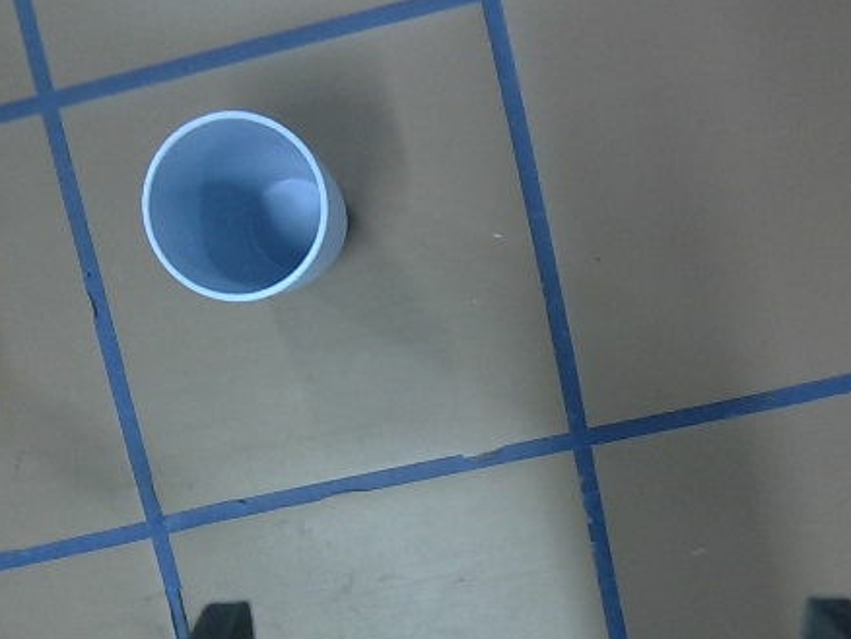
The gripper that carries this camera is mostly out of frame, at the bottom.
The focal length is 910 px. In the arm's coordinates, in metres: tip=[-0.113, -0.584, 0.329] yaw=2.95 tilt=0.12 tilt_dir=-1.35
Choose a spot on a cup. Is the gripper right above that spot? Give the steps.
Cup: at (243, 212)
Spot straight below the gripper: (526, 411)
Offset right in the image ≈ -0.145 m
Offset up in the image ≈ 0.105 m
Image right, in the arm's axes = (cos(yaw), sin(yaw)) = (cos(2.95), sin(2.95)) = (-0.982, 0.190)
Image up, in the arm's axes = (-sin(yaw), cos(yaw)) = (-0.190, -0.982)
Move = offset right × image right + offset up × image up = -0.145 × (-0.982, 0.190) + 0.105 × (-0.190, -0.982) = (0.122, -0.131) m
Target = tip + move = (-0.113, -0.584) + (0.122, -0.131) = (0.009, -0.715) m
Distance to move = √(0.122² + (-0.131)²) = 0.179 m
Lined up (within 0.02 m)? 0.179 ≥ 0.02, so no
